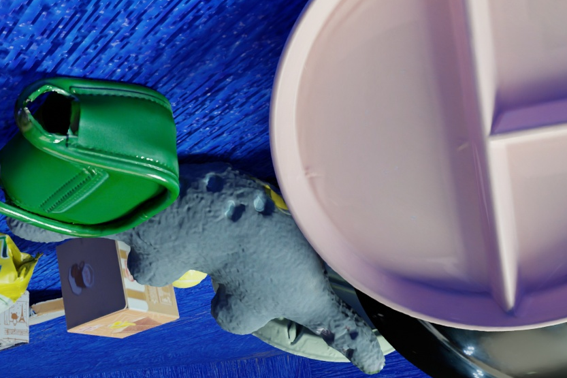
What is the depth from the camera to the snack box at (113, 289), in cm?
65.1
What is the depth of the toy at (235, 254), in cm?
54.4
